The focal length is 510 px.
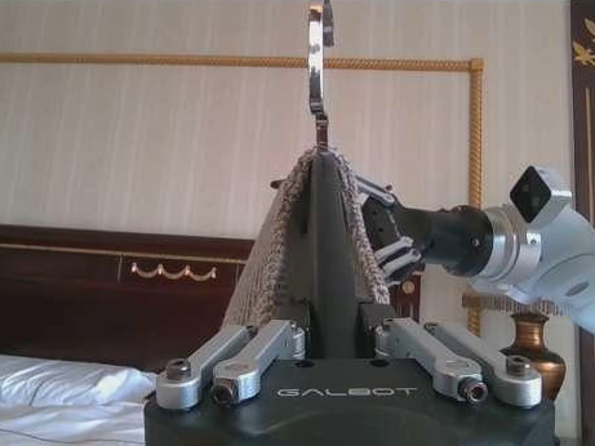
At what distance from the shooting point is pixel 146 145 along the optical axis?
7.162ft

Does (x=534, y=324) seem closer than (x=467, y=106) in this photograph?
Yes

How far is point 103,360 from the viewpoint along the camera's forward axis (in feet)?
6.617

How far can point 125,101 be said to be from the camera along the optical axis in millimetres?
2228

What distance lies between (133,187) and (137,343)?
64.2cm

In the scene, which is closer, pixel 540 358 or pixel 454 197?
pixel 540 358

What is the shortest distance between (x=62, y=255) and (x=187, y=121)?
0.755 m

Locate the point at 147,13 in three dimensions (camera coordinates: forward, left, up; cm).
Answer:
(228.4, 68.5, 96.1)

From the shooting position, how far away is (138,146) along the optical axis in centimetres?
218.6

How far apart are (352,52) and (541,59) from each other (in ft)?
2.536

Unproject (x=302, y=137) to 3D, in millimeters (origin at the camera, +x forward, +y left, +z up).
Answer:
(2106, -22, 359)

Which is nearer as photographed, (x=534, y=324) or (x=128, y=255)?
(x=534, y=324)

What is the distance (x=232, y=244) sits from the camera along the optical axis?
2.012 metres

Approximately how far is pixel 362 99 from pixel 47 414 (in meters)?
1.566

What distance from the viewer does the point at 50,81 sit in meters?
2.288

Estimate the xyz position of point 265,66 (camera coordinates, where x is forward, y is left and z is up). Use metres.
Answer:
(2.175, 0.139, 0.680)

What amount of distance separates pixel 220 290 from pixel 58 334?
0.678m

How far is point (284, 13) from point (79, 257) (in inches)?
53.36

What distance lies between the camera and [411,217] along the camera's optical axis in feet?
1.477

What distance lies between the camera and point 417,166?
2.031 meters

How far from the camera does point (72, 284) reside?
2071 mm
